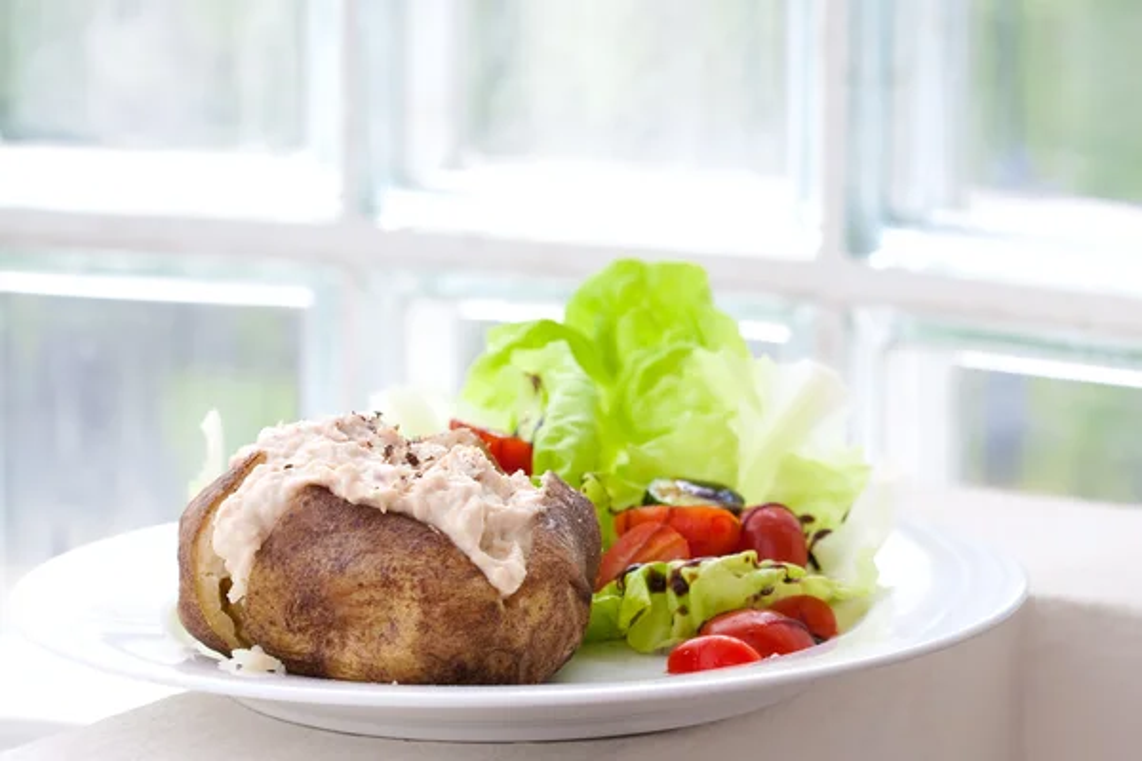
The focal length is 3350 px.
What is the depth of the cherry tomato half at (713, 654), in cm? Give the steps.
Endpoints: (666, 670), (760, 655)
Real size: about 2.3 cm
Size in the image = sqrt((760 - 666)^2 + (670 - 655)^2) = 95 px
Distance = focal length * real size / size in the image = 3350 * 2.3 / 95 = 81.1 cm
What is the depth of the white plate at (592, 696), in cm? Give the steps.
Endpoints: (6, 613), (1014, 613)
Real size: about 23.9 cm
Size in the image = 1014 - 6 = 1008 px
Distance = focal length * real size / size in the image = 3350 * 23.9 / 1008 = 79.4 cm
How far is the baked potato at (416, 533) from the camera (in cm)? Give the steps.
Endpoints: (178, 522), (593, 588)
Real size: about 9.8 cm
Size in the image = sqrt((593 - 178)^2 + (588 - 522)^2) = 420 px
Distance = focal length * real size / size in the image = 3350 * 9.8 / 420 = 78.2 cm
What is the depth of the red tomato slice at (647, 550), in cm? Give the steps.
Endpoints: (595, 580), (689, 547)
Real size: about 2.6 cm
Size in the image = sqrt((689 - 595)^2 + (580 - 547)^2) = 100 px
Distance = focal length * real size / size in the image = 3350 * 2.6 / 100 = 87.1 cm
